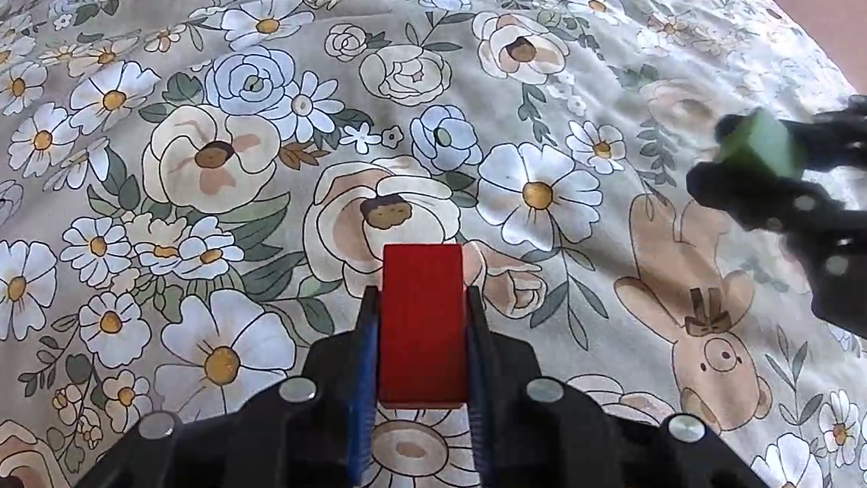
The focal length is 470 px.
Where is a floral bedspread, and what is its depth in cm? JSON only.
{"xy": [122, 154], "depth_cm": 25.3}
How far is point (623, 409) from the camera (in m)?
0.198
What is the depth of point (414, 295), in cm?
10.9
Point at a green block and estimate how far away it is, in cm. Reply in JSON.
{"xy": [760, 147], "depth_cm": 13.3}
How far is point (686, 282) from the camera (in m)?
0.253
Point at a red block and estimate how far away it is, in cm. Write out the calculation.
Pixel: (422, 346)
Edges: (379, 326), (464, 326)
Apparent size = 464 - 379 = 85 px
Real size ≈ 2.0 cm
Distance from the camera = focal length · real size / apparent size = 470 · 2.0 / 85 = 11.1 cm
